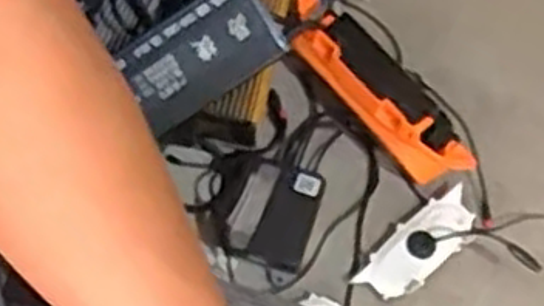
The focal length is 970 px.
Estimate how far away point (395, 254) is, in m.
0.968
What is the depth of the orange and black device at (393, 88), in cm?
102.4
